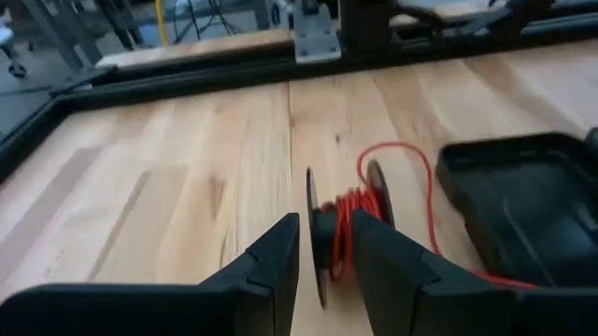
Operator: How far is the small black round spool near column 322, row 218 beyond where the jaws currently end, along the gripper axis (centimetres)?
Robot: 2.6
